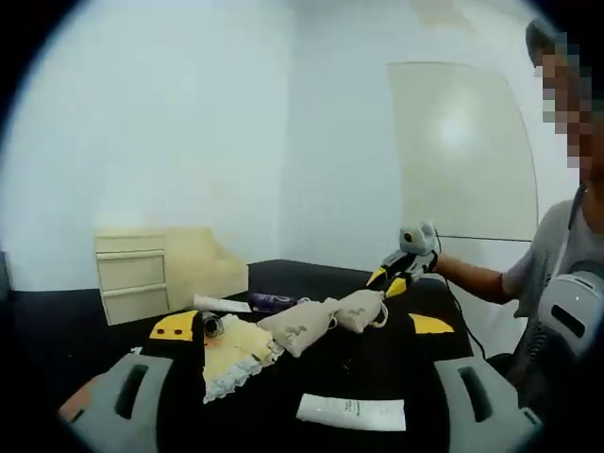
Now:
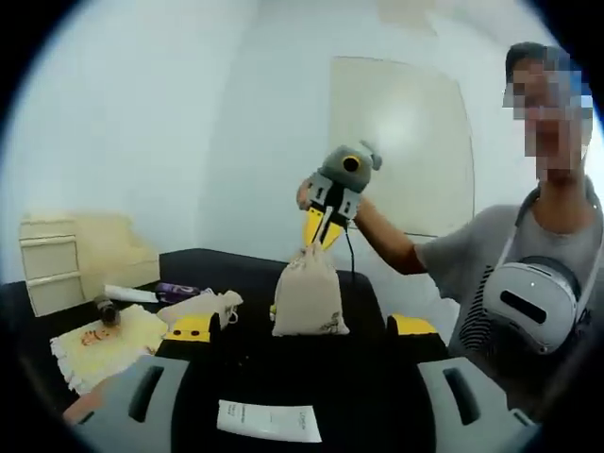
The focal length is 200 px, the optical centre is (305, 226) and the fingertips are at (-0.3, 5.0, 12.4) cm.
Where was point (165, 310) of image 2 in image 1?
[266, 320]
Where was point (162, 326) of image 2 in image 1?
[266, 335]
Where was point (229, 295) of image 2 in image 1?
[329, 303]
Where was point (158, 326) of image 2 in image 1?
[261, 335]
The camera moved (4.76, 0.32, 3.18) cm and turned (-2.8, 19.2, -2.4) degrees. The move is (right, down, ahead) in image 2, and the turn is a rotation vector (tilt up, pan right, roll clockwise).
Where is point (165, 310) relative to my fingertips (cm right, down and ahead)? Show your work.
Same point in image 1: (266, 320)
Lens distortion: too large to triangulate
Estimated depth ≈ 20.6 cm
Right of the camera ≈ -19.2 cm
Down from the camera ≈ 11.6 cm
Offset = (right, down, depth) − fingertips = (-19.2, 11.6, 20.6) − (-0.3, 5.0, 12.4) = (-18.9, 6.6, 8.2) cm
Between the fingers? no
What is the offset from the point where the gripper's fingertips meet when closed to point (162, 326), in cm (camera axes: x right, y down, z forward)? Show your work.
Same point in image 1: (266, 335)
Lens distortion: too large to triangulate
Estimated depth ≈ 18.4 cm
Right of the camera ≈ -18.4 cm
Down from the camera ≈ 12.8 cm
Offset = (right, down, depth) − fingertips = (-18.4, 12.8, 18.4) − (-0.3, 5.0, 12.4) = (-18.1, 7.8, 6.0) cm
Between the fingers? no
